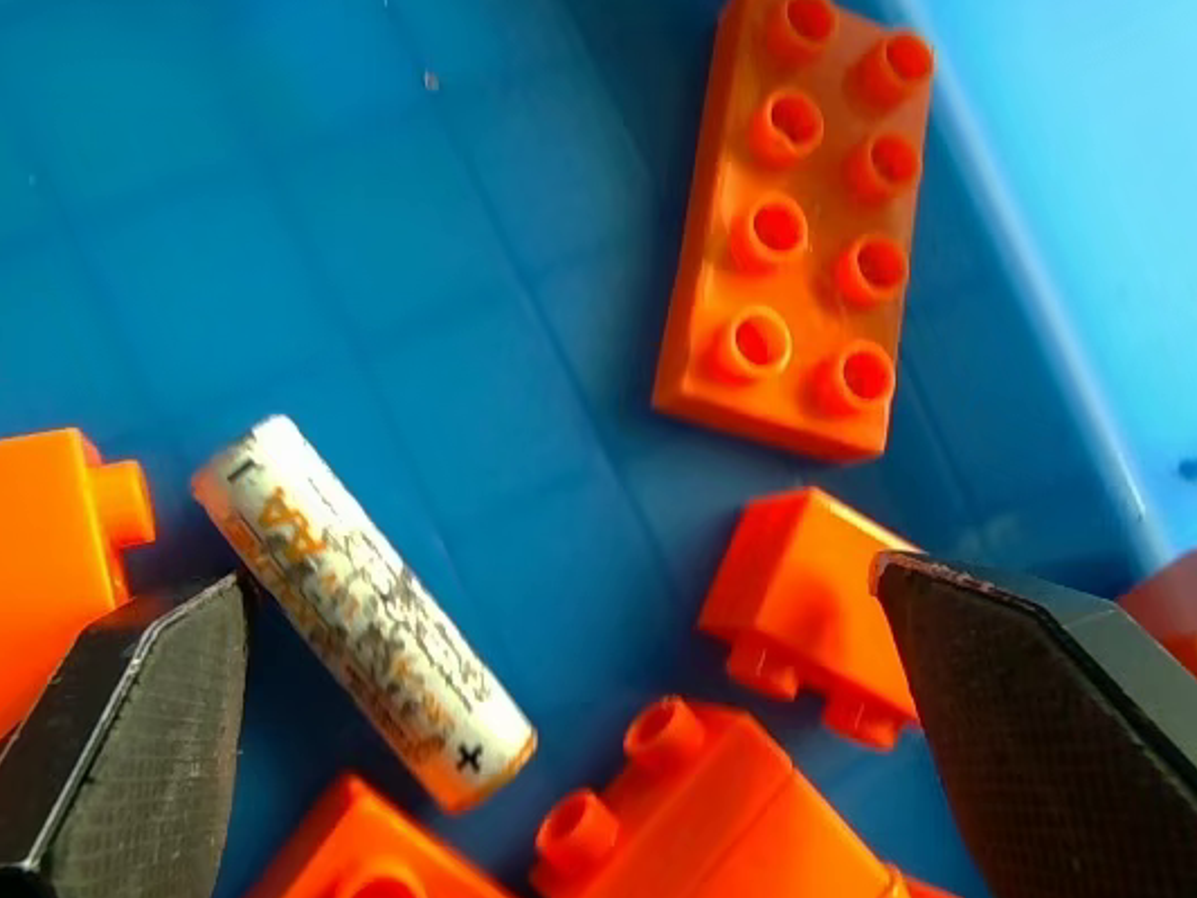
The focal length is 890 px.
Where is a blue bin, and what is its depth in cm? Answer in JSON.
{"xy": [151, 217], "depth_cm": 10.9}
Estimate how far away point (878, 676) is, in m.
0.106
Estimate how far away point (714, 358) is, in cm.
11.2
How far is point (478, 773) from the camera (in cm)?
9.5
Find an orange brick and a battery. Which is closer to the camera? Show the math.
Orange brick: pixel (786, 309), depth ≈ 11.5 cm
Battery: pixel (307, 539), depth ≈ 9.3 cm
Depths: 9.3 < 11.5
Closer: battery
